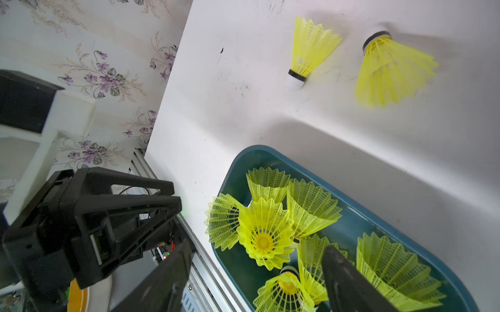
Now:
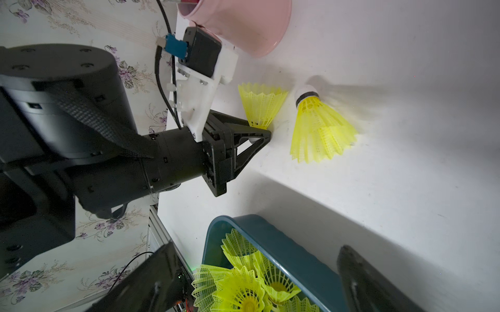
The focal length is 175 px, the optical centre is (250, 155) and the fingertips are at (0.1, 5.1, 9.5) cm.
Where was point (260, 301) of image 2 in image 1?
[277, 236]
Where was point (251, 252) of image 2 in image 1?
[282, 186]
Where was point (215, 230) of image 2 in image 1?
[245, 159]
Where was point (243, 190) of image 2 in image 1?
[267, 135]
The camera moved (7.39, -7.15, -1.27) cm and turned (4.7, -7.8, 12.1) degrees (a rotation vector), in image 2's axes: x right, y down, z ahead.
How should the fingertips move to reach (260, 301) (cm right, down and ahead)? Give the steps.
Same point in image 1: (277, 236)
Lens distortion: small
With the camera's turn undone = (277, 236) rotated by (-4.7, 7.8, -12.1) degrees = (323, 247)
Parallax in x = 323 - 260 = 63 px
Pixels from centre = 323 - 250 = 73 px
Depth = (focal length × move right - pixels from centre × move ahead) / parallax = (175 × 7.39 - 73 × (-1.27)) / 63 = (1293.25 - (-92.71)) / 63 = 1385.96 / 63 = 22.0 cm
Right of the camera ≈ 1.2 cm
Down from the camera ≈ 17.3 cm
Offset = (right, down, depth) - fingertips = (1.2, 17.3, 22.0) - (0.1, 5.1, 9.5) = (1.1, 12.2, 12.5) cm
Between the fingers? no
